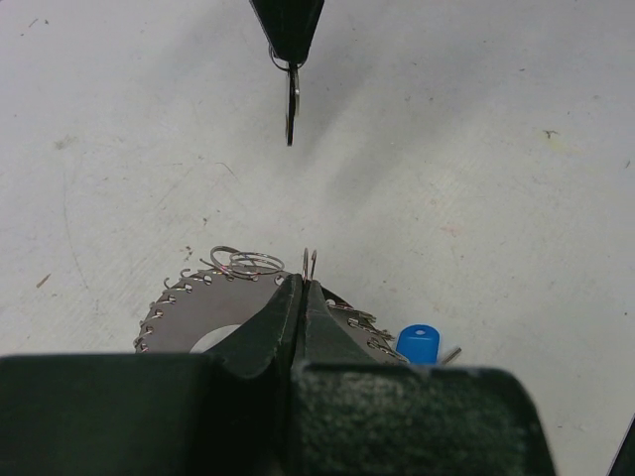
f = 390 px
camera to the spot at pixel [322, 207] distance pls
(Unit: centimeters) Answer in a sentence. It's 27.0 centimetres away.
Please tell me the depth of the spot at pixel [98, 24] as seen from the camera. (Unit: centimeters) Tell me briefly. 40.5 centimetres from the camera.
What distance is the spot at pixel [541, 251] from the camera at in centimeters? Tell me briefly. 23.4 centimetres.
Could you tell me how far apart the spot at pixel [238, 58] and the spot at pixel [19, 330] really are in centimeters? Answer in a sentence. I get 27.7 centimetres.
Hey, which is nearer the camera, the spot at pixel [256, 310] or the spot at pixel [19, 330]? Answer in a sentence. The spot at pixel [256, 310] is closer.
camera to the spot at pixel [592, 21] distance pls
(Unit: centimeters) Tell me briefly. Somewhere near 30.1 centimetres.
Length of the straight line joining the spot at pixel [592, 21] and the spot at pixel [322, 207] in centimeters? Answer in a sentence. They're about 26.0 centimetres apart.
What distance separates the spot at pixel [541, 251] from the spot at pixel [256, 310] in centimeters? Tell me briefly. About 17.5 centimetres apart.
